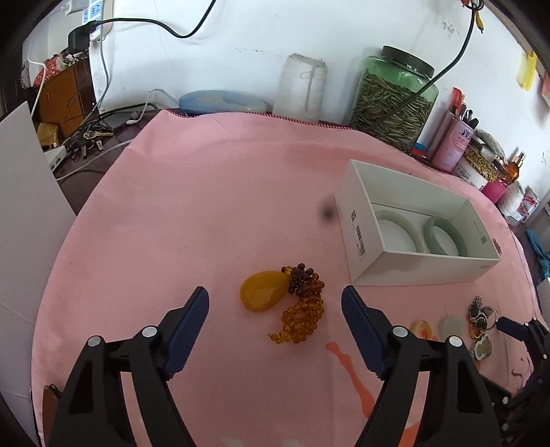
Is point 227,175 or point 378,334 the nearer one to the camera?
point 378,334

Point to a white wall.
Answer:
(241, 41)

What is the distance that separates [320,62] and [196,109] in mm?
207

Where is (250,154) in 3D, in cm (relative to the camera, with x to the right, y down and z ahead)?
(-2.8, -8.8, 22.3)

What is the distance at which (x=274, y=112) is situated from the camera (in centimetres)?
28.5

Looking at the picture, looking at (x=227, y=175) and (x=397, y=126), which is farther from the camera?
(x=397, y=126)

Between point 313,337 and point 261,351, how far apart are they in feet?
0.112

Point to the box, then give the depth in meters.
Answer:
(364, 220), 0.137 meters

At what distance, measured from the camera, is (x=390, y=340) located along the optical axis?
0.066 meters

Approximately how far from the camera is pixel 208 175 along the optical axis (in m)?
0.198

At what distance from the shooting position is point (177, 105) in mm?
317

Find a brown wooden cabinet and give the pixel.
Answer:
(65,96)

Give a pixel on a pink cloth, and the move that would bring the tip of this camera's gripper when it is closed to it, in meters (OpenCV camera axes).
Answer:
(206, 206), offset (-0.059, -0.058, 0.043)

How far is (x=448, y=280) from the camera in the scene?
0.150 meters

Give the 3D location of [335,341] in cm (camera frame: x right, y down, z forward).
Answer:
(3.9, 7.0, 12.1)

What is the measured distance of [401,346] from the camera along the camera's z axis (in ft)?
0.198

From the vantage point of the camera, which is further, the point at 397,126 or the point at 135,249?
the point at 397,126

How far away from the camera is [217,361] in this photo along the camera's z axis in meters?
0.105

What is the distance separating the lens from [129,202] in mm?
158

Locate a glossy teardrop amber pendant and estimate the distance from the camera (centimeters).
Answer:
(264, 291), 13.1 centimeters

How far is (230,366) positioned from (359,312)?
79 millimetres

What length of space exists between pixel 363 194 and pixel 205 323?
0.138 m
